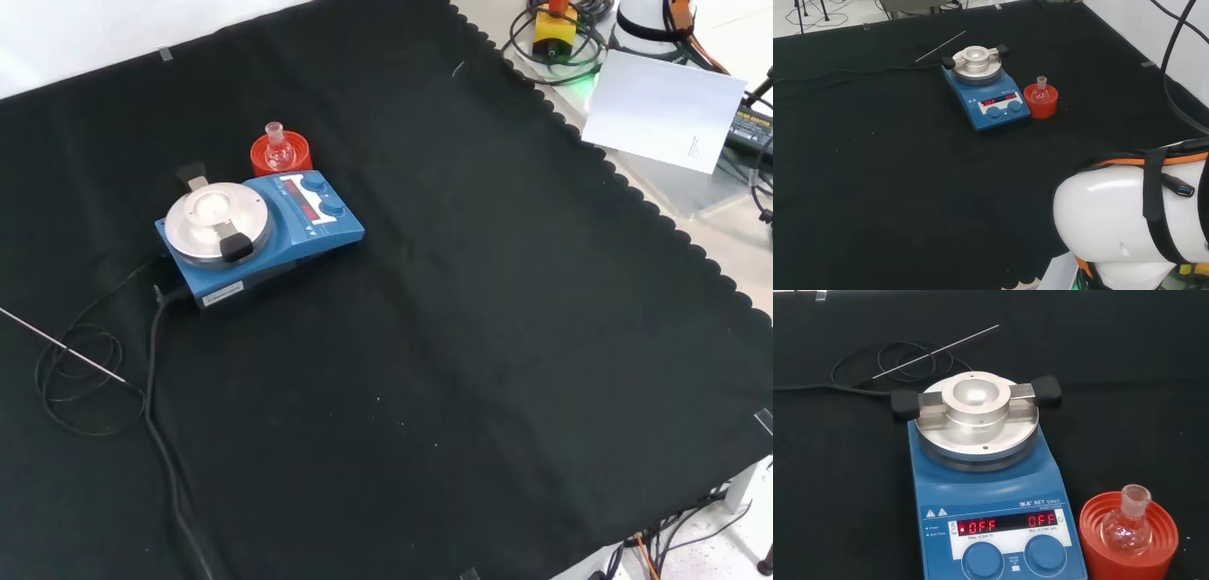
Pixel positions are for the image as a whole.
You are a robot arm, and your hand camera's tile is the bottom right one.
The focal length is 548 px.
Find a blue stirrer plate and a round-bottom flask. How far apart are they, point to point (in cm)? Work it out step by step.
Blue stirrer plate: pixel (990, 497), depth: about 57.5 cm
Round-bottom flask: pixel (1127, 525), depth: about 54.1 cm
Gap across the image: about 13.2 cm
Depth gap = 57.5 - 54.1 = 3.4 cm
Total distance = sqrt(gap across the image^2 + depth gap^2) = sqrt(13.2^2 + 3.4^2) = 13.6 cm
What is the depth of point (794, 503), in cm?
64.7
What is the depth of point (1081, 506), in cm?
63.6
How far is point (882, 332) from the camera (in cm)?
93.5
